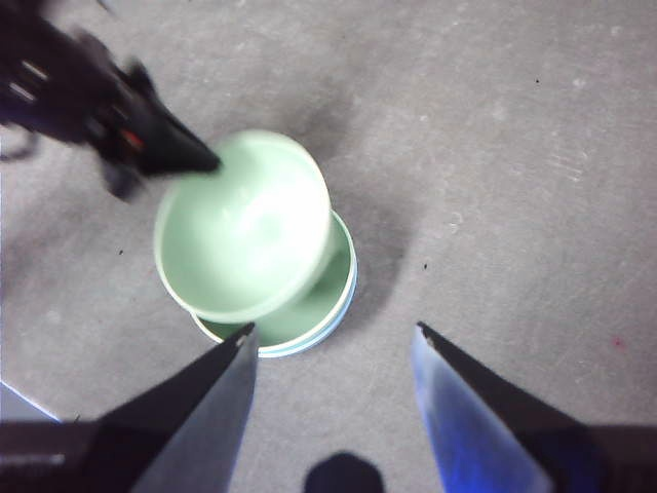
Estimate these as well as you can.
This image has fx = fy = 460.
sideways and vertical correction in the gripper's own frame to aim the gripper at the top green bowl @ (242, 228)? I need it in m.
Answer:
The in-plane displacement from the gripper axis to the top green bowl @ (242, 228) amounts to 0.073 metres to the left and 0.047 metres down.
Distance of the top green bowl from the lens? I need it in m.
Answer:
The top green bowl lies at roughly 0.364 metres from the camera.
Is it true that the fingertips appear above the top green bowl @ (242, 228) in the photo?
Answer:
No.
